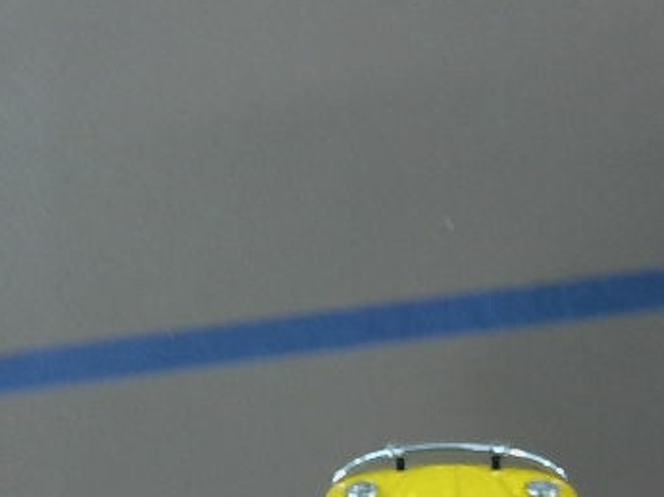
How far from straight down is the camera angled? about 18°
